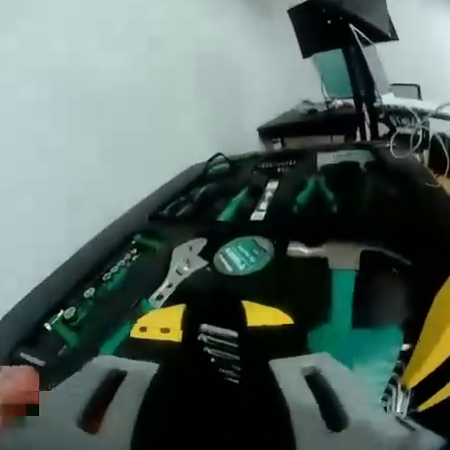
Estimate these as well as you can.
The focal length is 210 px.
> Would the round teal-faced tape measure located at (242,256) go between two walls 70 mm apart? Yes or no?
yes
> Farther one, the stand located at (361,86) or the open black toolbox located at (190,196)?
stand
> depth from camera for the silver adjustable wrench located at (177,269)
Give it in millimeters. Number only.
194
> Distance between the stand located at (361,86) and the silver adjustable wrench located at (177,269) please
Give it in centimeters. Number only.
101.4
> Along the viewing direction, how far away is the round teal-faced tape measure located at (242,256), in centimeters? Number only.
18.1
